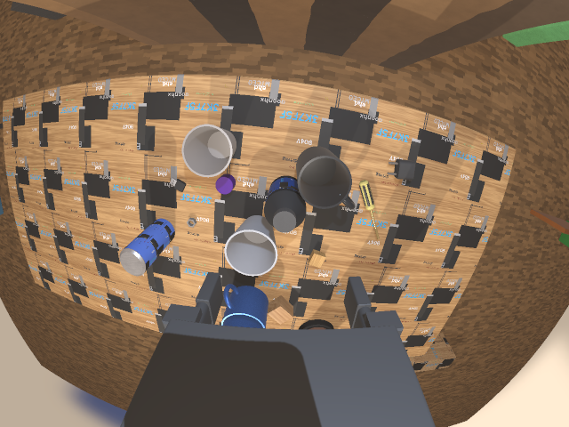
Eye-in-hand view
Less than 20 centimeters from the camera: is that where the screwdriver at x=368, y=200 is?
no
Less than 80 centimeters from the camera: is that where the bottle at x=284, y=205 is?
yes
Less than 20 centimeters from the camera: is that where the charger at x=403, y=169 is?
no
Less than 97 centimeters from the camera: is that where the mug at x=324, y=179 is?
yes
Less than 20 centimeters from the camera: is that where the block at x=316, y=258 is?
no
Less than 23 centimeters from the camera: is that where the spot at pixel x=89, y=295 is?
no
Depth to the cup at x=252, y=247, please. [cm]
46.6 centimeters
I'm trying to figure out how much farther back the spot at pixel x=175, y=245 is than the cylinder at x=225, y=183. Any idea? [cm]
7.5 centimeters
